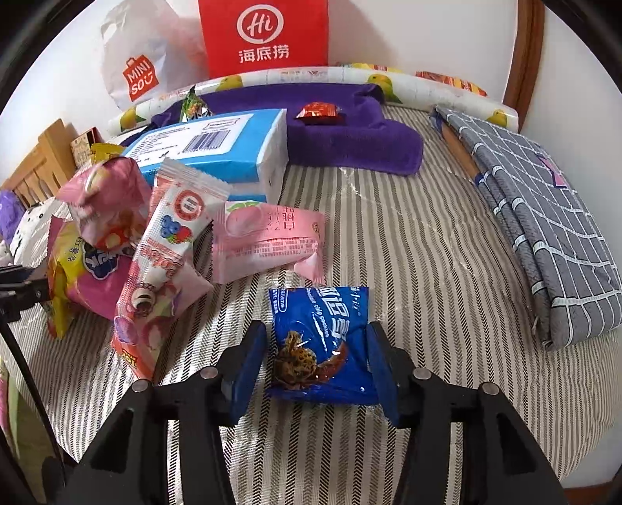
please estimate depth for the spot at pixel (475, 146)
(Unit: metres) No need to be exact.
0.19
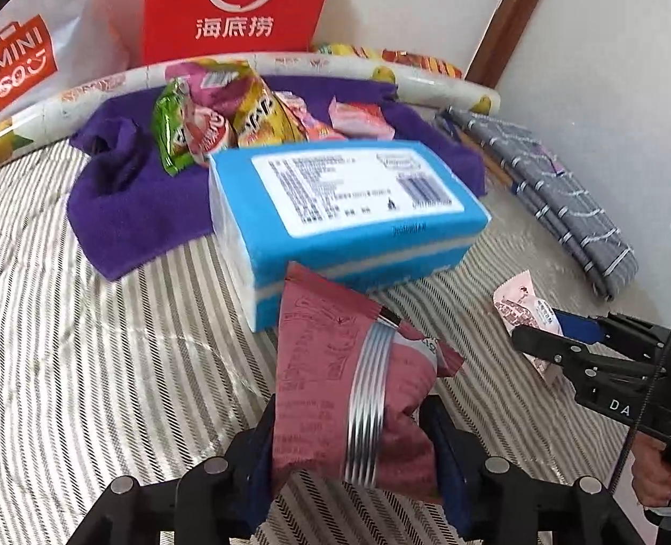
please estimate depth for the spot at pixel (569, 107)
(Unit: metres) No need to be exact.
0.50
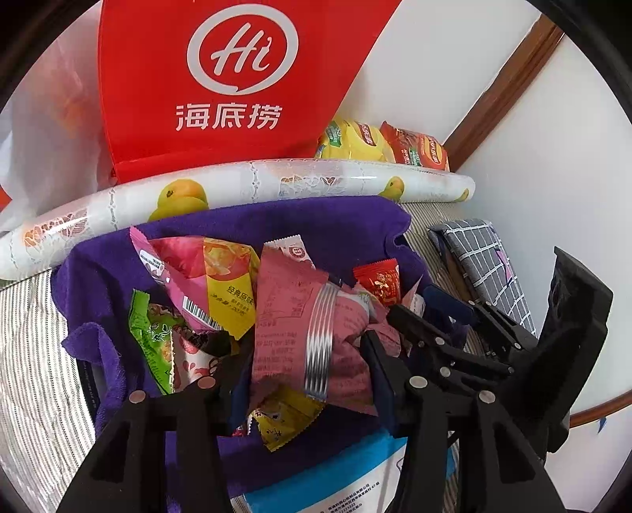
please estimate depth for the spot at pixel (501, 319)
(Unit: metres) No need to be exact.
0.17
